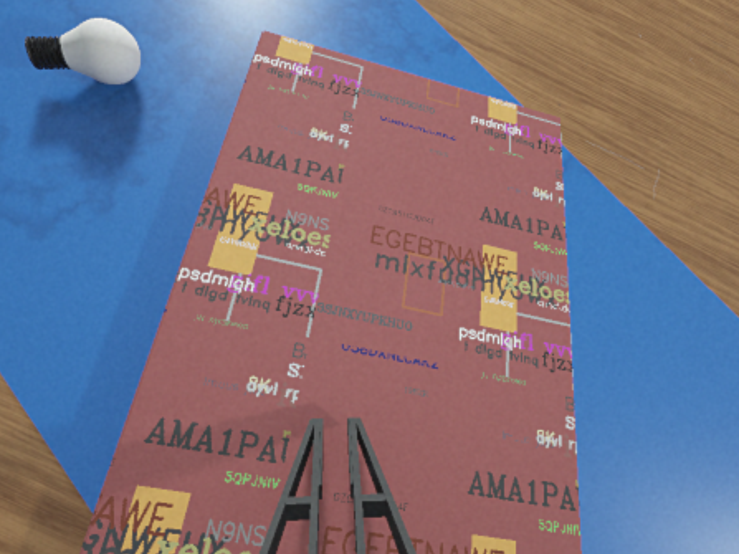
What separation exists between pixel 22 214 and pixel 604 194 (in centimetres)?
25.8

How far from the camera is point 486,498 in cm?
14.0

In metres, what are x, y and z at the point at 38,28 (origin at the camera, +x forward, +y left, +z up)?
(0.163, 0.143, 0.108)

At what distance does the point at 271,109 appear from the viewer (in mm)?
167

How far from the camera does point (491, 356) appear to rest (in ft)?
0.513

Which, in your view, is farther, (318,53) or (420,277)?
(318,53)

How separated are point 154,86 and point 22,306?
103 millimetres

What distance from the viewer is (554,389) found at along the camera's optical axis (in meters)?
0.158

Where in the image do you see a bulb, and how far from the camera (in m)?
[90,52], 0.144 m

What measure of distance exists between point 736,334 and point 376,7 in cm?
24.6

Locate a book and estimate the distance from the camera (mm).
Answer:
(369, 311), 150 mm

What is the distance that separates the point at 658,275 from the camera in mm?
202

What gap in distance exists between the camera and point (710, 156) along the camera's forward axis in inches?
9.50

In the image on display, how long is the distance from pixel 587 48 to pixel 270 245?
9.28 inches

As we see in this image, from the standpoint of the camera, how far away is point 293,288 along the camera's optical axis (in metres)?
0.145

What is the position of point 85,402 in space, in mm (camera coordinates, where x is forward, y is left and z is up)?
(127, 92, -40)

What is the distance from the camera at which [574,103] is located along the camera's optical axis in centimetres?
22.9

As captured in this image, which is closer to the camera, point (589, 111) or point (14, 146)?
point (14, 146)
